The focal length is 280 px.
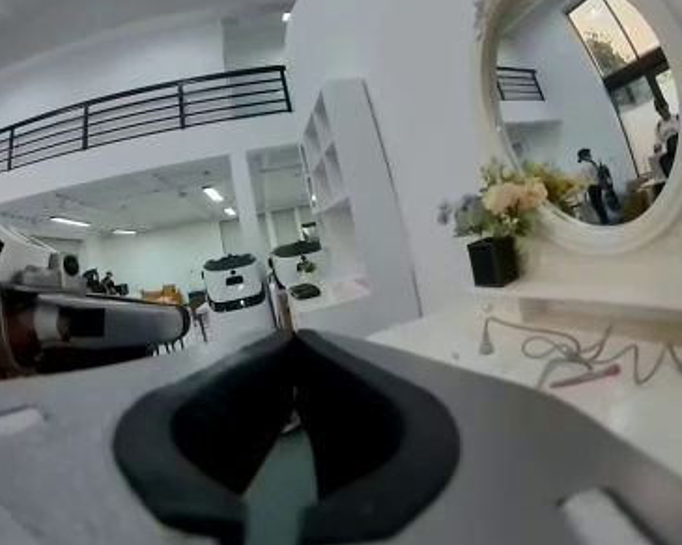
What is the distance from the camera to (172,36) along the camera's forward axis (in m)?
2.922

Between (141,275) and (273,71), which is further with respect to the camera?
(141,275)

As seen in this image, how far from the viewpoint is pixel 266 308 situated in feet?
8.948

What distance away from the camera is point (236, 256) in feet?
8.984

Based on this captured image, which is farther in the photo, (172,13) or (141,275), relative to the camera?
(141,275)

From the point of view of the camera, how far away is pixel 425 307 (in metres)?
1.486

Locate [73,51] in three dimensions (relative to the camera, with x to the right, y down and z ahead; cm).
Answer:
(-443.3, -338.9, 240.4)

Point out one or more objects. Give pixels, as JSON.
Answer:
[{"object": "oval mirror", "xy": [613, 99]}]

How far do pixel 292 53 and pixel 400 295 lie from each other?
3070 millimetres

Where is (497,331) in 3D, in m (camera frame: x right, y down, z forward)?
(0.392, 0.160, 0.704)

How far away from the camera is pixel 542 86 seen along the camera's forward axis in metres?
0.547

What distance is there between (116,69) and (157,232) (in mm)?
3686

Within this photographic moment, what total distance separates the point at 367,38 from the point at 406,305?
1427mm

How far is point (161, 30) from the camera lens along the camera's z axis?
2.853 meters

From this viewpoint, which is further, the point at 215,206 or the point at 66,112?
the point at 215,206

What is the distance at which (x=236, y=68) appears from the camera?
133.78 inches

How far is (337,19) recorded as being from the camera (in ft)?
4.442

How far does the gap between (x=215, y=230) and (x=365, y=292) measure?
525.5 centimetres
